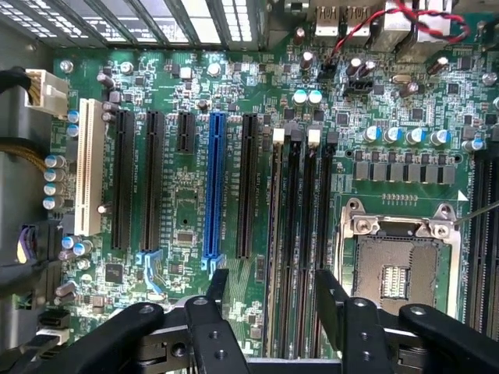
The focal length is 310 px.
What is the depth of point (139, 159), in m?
0.203
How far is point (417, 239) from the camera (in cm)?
18.9
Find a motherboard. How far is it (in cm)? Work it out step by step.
Location: (255, 165)
Endpoints: (50, 210), (474, 180)
Apparent size = sqrt((474 - 50)**2 + (210 - 180)**2) = 425 px
Physical size ~ 27.6 cm
Distance from the camera = focal length * physical size / apparent size = 310 * 27.6 / 425 = 20.1 cm
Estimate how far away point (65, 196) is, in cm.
20.6
